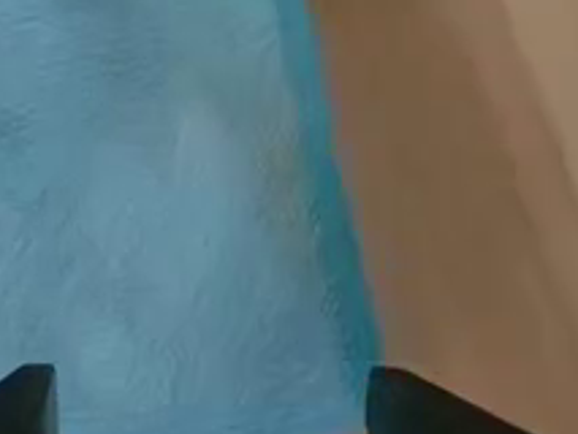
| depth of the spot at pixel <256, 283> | 0.143 m |
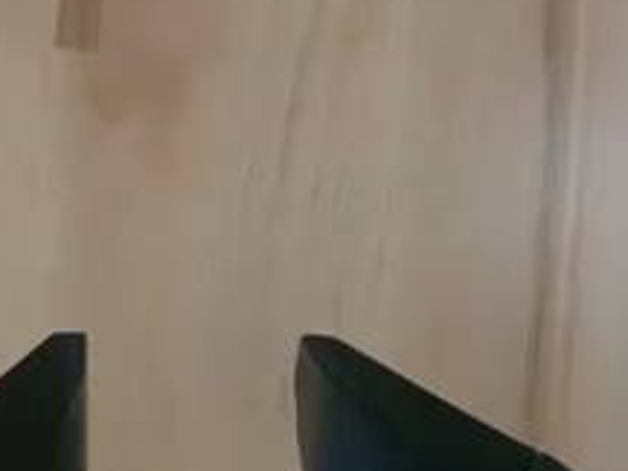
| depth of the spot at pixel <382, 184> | 0.226 m |
